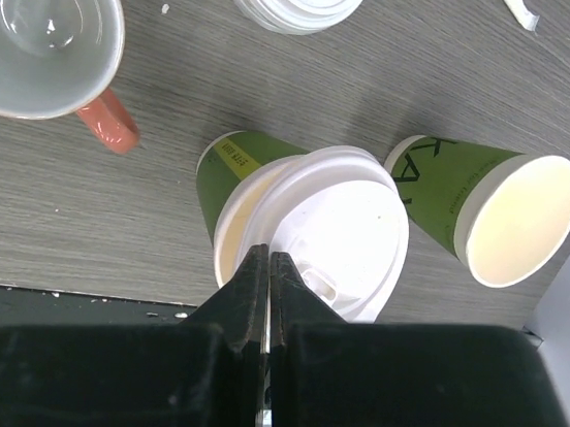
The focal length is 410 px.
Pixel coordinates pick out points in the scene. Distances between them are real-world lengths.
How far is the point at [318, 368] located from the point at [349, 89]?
approx. 10.9 inches
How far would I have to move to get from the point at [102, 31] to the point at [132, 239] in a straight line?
approx. 5.9 inches
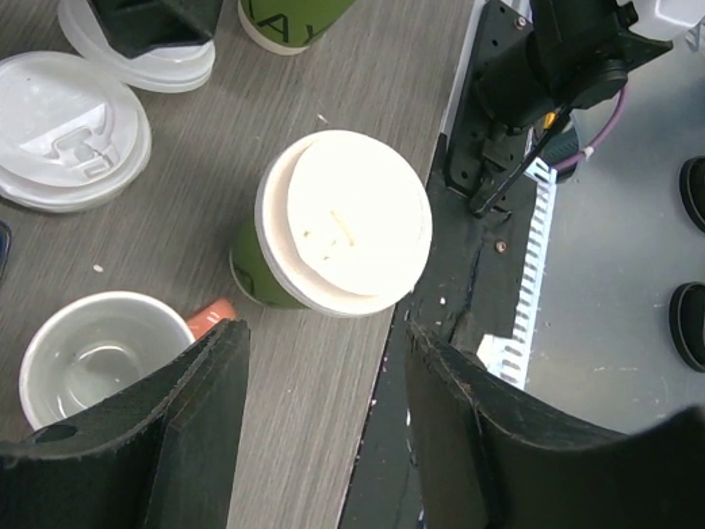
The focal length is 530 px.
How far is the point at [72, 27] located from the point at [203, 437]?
approx. 10.8 inches
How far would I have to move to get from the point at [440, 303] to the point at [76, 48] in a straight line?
approx. 11.3 inches
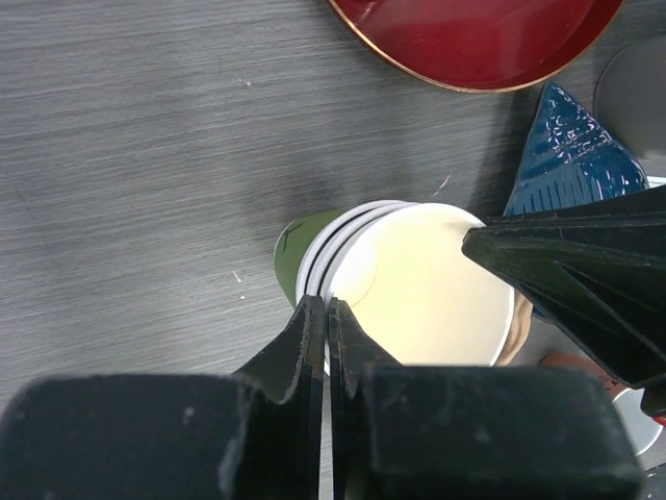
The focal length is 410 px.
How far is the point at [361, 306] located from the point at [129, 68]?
approx. 8.9 inches
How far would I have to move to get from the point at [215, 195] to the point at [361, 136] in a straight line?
approx. 4.8 inches
